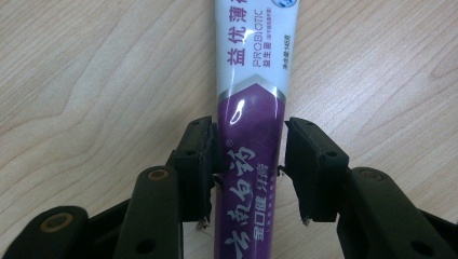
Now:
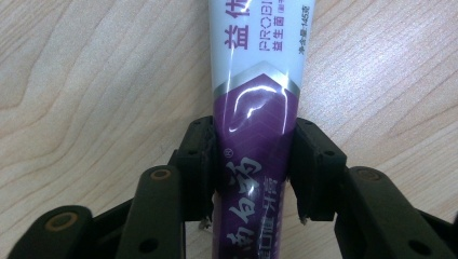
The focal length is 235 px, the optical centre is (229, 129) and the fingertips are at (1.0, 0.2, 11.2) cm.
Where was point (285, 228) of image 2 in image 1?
[279, 218]
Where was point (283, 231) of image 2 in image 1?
[278, 221]
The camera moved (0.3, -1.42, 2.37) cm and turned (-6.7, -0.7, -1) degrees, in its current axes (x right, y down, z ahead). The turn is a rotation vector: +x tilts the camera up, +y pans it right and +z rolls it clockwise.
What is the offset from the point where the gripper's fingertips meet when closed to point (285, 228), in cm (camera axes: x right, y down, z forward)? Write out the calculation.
Same point in image 1: (279, 218)
Lens distortion: small
Corrected for the turn = (279, 218) rotated by (6.7, 0.7, 1) degrees = (279, 189)
Disparity in y = 189 − 228 = -39 px
Pixels from centre = 189 − 129 = 60 px
Depth = (focal length × move down − pixels from centre × move ahead) ÷ disparity = (235 × (-1.42) − 60 × 2.37) ÷ (-39) = (-333.7 − 142.2) ÷ (-39) = -475.9 ÷ (-39) = 12.2 cm
Right of the camera = (x − centre x) × depth ÷ focal length = (285 − 229) × 12.2 ÷ 235 = 2.9 cm
Down from the camera = (y − centre y) × depth ÷ focal length = (228 − 129) × 12.2 ÷ 235 = 5.1 cm
Offset = (right, down, depth) − fingertips = (2.9, 5.1, 12.2) − (1.0, 0.2, 11.2) = (1.9, 4.9, 1.0) cm
Between the fingers? no
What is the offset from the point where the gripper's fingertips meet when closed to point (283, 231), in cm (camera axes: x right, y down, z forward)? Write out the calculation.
Same point in image 1: (278, 221)
Lens distortion: small
Corrected for the turn = (278, 221) rotated by (6.7, 0.7, 1) degrees = (278, 192)
Disparity in y = 192 − 231 = -39 px
Pixels from centre = 192 − 129 = 63 px
Depth = (focal length × move down − pixels from centre × move ahead) ÷ disparity = (235 × (-1.42) − 63 × 2.37) ÷ (-39) = (-333.7 − 149.31) ÷ (-39) = -483.01 ÷ (-39) = 12.4 cm
Right of the camera = (x − centre x) × depth ÷ focal length = (283 − 229) × 12.4 ÷ 235 = 2.8 cm
Down from the camera = (y − centre y) × depth ÷ focal length = (231 − 129) × 12.4 ÷ 235 = 5.4 cm
Offset = (right, down, depth) − fingertips = (2.8, 5.4, 12.4) − (1.0, 0.2, 11.2) = (1.8, 5.2, 1.2) cm
Between the fingers? no
